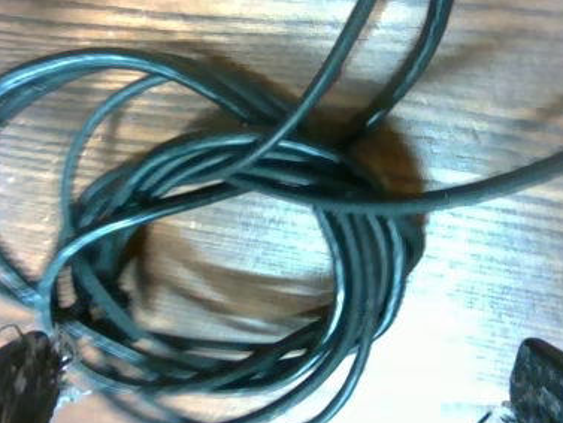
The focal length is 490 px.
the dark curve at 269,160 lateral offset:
Left by 0.6 cm.
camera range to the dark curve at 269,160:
12.9 cm.
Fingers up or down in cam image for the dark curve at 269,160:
Up.
